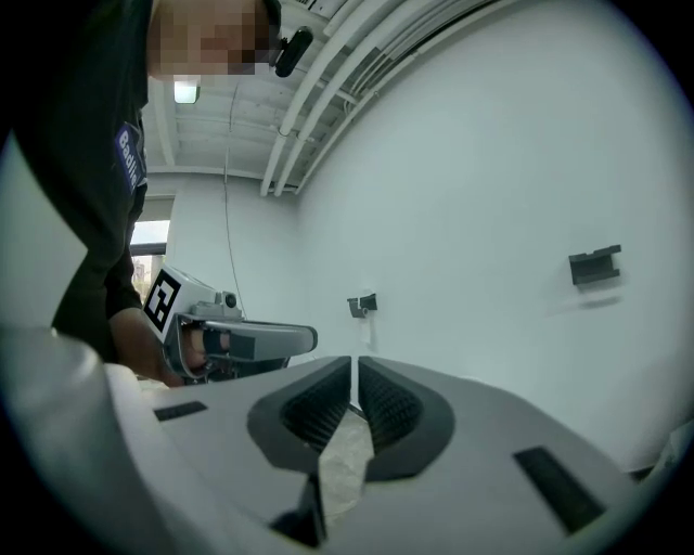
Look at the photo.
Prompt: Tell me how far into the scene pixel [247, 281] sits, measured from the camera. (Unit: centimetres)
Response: 164.6 centimetres

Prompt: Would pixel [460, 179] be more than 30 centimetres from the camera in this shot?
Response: yes

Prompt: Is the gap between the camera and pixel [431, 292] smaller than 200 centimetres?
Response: yes

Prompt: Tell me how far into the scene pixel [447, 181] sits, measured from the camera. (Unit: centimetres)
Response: 65.0 centimetres

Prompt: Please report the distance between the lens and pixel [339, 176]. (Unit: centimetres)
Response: 132.6 centimetres

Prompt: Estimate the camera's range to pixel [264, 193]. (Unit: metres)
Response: 1.854 metres

